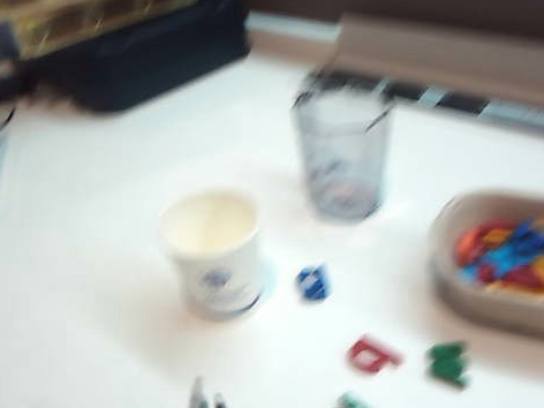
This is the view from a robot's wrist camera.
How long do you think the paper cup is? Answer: roughly 0.092 m
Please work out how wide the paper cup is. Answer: roughly 0.059 m
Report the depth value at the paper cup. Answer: roughly 0.403 m
